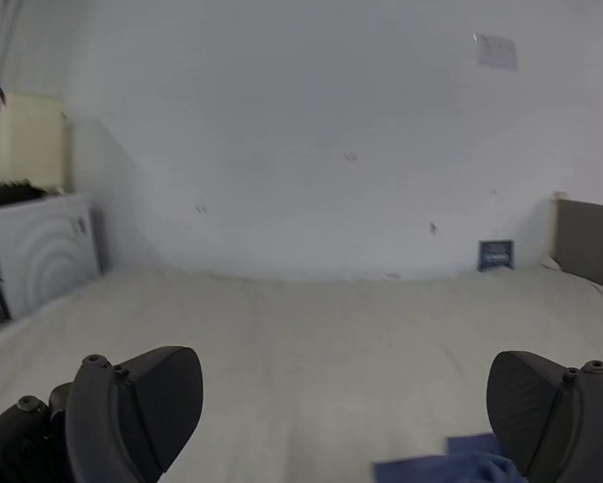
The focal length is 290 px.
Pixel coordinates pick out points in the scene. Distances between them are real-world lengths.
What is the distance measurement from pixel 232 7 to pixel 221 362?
134.5cm

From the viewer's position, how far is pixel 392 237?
1.11 meters

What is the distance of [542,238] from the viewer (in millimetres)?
993

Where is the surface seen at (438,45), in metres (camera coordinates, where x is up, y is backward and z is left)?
(0.809, -0.899, -0.540)

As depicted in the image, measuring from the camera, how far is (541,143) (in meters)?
0.92

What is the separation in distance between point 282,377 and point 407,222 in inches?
31.67

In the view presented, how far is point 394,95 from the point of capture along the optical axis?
0.98m

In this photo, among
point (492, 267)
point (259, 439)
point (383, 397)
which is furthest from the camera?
point (492, 267)

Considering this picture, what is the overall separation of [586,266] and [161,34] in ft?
6.83

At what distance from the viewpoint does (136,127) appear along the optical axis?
3.831 ft

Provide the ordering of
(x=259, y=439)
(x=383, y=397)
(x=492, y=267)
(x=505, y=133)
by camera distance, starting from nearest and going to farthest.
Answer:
(x=259, y=439)
(x=383, y=397)
(x=505, y=133)
(x=492, y=267)

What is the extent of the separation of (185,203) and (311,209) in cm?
56.3

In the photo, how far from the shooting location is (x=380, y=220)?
1102 mm

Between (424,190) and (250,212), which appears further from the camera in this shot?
(250,212)

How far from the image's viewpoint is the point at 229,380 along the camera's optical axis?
1.711 feet

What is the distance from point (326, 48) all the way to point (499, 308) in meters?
1.13

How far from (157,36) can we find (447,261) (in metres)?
1.71

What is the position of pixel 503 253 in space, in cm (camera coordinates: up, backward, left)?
(-7.3, -105.1, -87.9)

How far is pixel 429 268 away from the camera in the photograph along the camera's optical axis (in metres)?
1.11

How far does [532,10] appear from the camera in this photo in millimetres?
748

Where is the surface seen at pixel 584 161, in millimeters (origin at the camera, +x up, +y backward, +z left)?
(366, -884, -1365)
